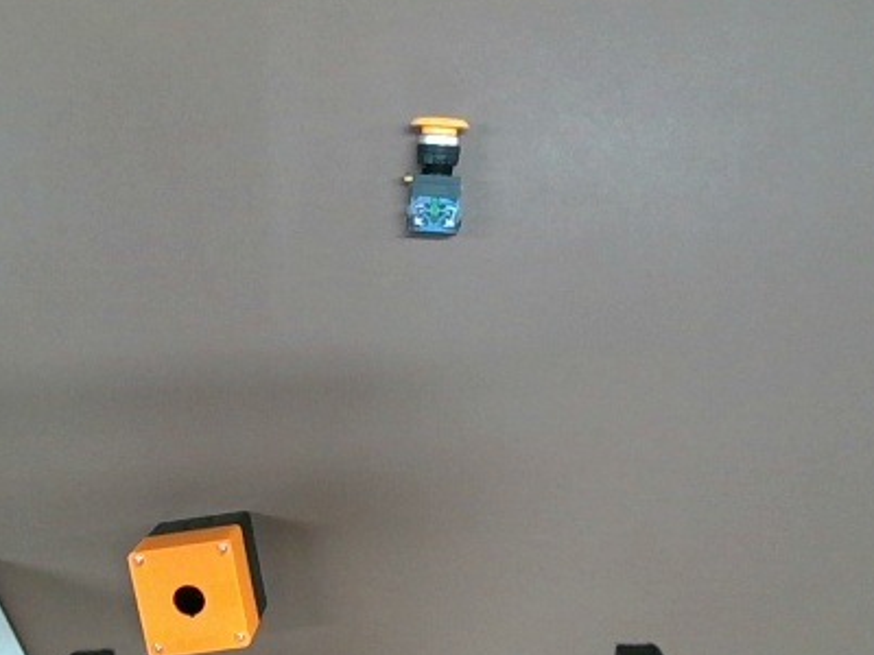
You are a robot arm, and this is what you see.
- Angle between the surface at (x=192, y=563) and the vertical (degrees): 87
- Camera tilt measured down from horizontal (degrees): 84
